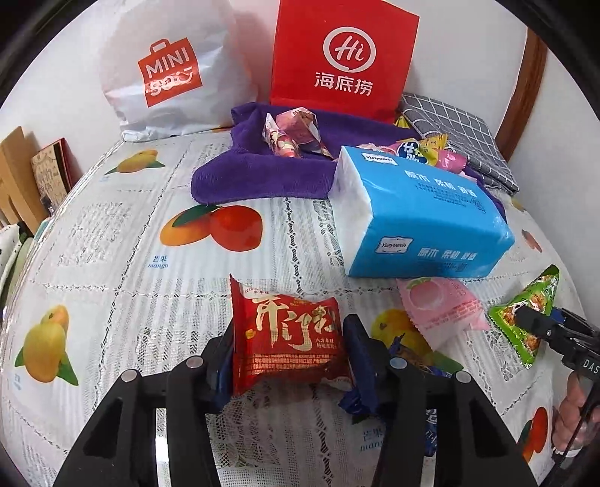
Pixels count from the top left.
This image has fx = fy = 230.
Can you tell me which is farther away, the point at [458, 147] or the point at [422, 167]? point at [458, 147]
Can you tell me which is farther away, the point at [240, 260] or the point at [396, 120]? point at [396, 120]
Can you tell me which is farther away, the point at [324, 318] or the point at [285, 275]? point at [285, 275]
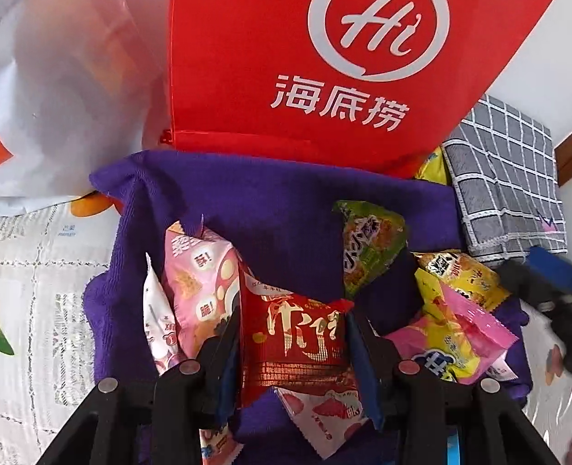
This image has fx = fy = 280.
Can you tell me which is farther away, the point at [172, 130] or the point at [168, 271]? point at [172, 130]
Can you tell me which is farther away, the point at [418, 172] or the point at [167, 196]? point at [418, 172]
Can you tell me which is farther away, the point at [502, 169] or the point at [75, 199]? point at [502, 169]
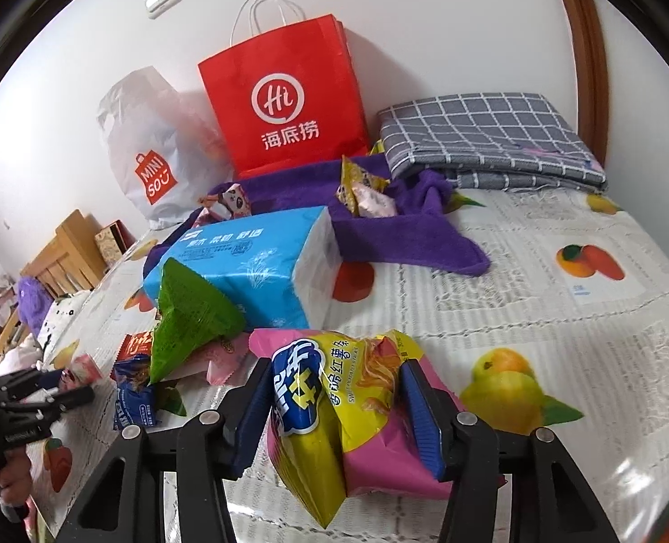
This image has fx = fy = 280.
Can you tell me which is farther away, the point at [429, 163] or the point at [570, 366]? point at [429, 163]
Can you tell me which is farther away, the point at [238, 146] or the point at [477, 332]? point at [238, 146]
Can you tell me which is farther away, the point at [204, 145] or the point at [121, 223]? point at [121, 223]
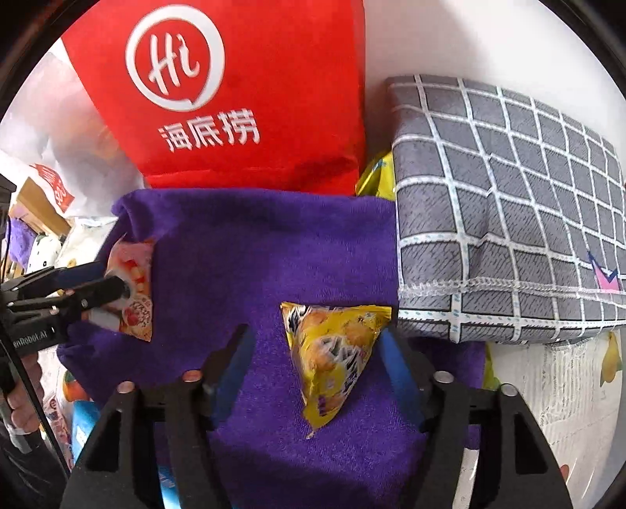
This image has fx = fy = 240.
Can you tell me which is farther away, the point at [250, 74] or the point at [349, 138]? point at [349, 138]
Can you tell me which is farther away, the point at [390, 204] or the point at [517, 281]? point at [390, 204]
